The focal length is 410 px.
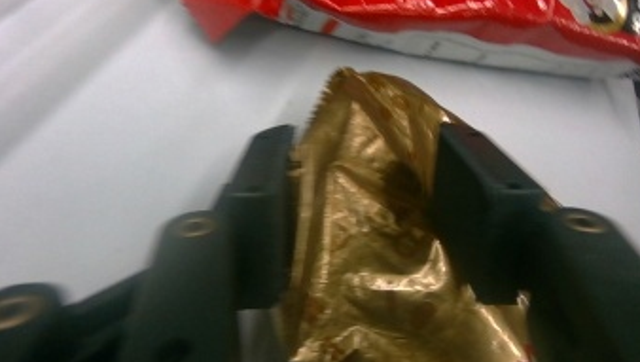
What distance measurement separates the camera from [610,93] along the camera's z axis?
0.199 metres

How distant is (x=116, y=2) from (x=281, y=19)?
0.188 ft

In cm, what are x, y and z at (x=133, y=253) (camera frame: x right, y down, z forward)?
(-4.6, 1.8, 10.3)

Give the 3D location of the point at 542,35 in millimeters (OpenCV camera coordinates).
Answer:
(86, -56, 153)

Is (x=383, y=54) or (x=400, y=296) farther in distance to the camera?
(x=383, y=54)

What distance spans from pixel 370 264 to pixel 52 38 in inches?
4.65

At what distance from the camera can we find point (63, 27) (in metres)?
0.130

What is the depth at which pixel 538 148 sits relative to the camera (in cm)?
16.5

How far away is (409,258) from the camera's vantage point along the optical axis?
83 millimetres

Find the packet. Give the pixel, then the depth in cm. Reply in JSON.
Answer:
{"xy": [364, 228], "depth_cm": 8.5}

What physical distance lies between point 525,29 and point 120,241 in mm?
153

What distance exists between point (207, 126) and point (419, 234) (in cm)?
7.4

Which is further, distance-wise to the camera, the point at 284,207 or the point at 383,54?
the point at 383,54

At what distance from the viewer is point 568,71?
0.176 metres

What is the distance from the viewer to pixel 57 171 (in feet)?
0.354

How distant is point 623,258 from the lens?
0.200 feet

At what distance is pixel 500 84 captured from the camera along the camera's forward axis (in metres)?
0.177
